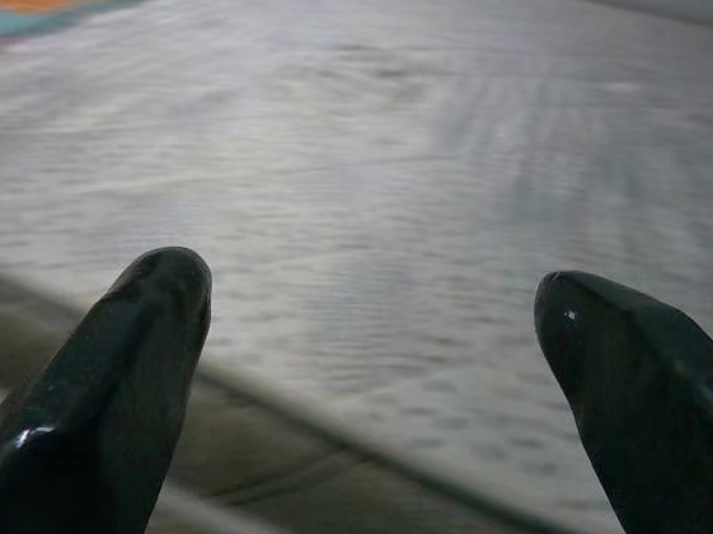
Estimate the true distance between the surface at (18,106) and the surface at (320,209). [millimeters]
It comes to 272 millimeters.
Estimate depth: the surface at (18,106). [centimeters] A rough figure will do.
It's 41 centimeters away.
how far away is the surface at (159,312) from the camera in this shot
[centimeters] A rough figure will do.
Estimated at 8 centimeters.
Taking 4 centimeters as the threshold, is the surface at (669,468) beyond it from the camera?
Yep.
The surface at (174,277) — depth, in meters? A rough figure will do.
Looks like 0.09 meters.
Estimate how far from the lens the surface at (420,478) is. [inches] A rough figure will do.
Looks like 9 inches.
